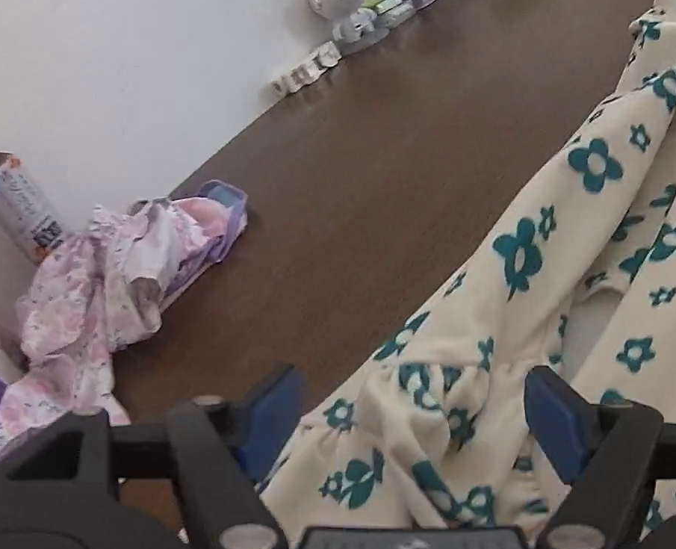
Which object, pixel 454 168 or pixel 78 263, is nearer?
pixel 454 168

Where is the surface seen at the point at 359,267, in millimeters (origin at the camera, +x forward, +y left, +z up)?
(354, -14, 5)

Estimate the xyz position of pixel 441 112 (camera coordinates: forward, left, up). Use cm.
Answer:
(47.2, -9.0, 14.4)

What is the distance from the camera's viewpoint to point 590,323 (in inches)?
8.85

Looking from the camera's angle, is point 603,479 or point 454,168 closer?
point 603,479

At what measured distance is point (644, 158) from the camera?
9.40 inches

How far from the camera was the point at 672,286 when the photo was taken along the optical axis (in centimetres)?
19.3

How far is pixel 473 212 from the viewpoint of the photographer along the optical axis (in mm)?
336

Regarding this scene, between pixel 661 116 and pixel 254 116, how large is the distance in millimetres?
610

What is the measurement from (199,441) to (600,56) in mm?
457

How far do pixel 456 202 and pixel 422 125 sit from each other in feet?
0.464

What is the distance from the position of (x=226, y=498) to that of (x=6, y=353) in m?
0.555

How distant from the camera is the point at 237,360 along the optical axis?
346 mm

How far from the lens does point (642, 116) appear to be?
243 mm

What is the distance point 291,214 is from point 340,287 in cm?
13.5

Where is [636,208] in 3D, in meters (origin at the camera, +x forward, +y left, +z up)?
(0.255, -0.153, 0.033)

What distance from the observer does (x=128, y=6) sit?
0.622 meters

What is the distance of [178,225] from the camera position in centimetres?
46.4

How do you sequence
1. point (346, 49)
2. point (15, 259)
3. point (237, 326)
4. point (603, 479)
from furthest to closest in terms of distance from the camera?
point (346, 49)
point (15, 259)
point (237, 326)
point (603, 479)

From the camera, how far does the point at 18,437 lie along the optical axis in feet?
1.061

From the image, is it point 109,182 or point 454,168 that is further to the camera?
point 109,182

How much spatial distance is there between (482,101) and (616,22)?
17.2 centimetres

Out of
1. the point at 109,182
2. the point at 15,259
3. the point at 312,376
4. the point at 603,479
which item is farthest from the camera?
the point at 109,182
